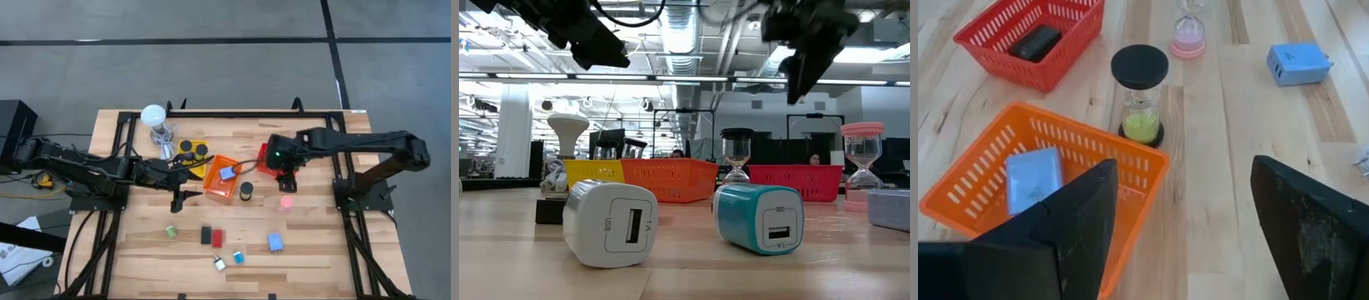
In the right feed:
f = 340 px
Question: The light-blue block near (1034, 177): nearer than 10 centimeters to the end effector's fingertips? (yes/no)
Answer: no

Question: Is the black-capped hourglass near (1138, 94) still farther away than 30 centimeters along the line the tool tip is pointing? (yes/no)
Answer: no

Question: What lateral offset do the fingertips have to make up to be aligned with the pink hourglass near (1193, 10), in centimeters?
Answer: Estimate: 3.0 centimeters to the right.

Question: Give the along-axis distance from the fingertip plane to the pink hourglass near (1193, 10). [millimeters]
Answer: Something like 308 millimeters.

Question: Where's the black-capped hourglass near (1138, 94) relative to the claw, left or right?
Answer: My answer: left.

